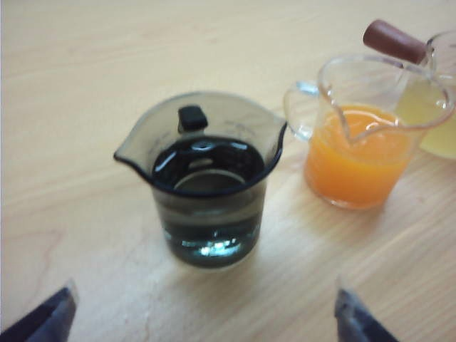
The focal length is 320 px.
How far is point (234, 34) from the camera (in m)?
0.309
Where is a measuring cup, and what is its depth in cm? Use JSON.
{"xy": [363, 144], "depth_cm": 14.6}
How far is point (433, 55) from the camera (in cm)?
19.9
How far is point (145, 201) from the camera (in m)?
0.177
